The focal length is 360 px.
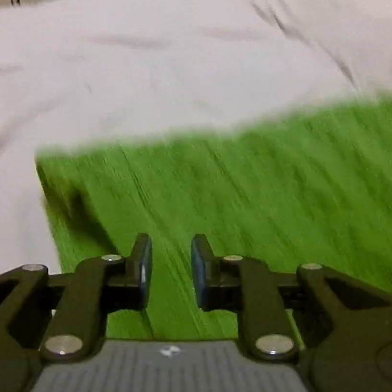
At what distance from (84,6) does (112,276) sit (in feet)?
3.164

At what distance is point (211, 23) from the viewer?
70.4 centimetres

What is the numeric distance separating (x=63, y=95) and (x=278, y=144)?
1.048ft

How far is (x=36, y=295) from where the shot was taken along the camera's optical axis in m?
0.084

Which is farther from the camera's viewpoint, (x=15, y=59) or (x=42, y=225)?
(x=15, y=59)

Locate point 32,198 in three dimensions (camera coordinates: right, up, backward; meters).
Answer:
(-0.145, -0.004, -0.297)

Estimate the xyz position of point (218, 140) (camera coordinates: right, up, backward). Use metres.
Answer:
(0.019, 0.047, -0.305)

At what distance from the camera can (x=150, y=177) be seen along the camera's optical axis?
26.6cm

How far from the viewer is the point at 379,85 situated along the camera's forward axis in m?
0.520

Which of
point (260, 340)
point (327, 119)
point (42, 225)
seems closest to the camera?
point (260, 340)

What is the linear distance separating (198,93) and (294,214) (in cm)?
29.5

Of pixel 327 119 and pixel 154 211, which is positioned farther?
pixel 327 119

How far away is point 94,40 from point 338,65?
458 millimetres

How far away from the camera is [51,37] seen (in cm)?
63.6

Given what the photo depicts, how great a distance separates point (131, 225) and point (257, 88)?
1.134 ft

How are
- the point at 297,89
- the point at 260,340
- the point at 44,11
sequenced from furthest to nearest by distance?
the point at 44,11
the point at 297,89
the point at 260,340

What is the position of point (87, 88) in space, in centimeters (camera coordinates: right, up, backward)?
(-15.7, 15.3, -48.4)

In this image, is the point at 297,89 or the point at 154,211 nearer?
the point at 154,211

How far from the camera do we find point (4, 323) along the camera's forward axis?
6.4 cm

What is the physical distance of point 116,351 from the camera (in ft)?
0.206

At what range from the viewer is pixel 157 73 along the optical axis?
0.527 meters

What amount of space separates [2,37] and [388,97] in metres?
0.752

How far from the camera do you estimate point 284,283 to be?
96 millimetres
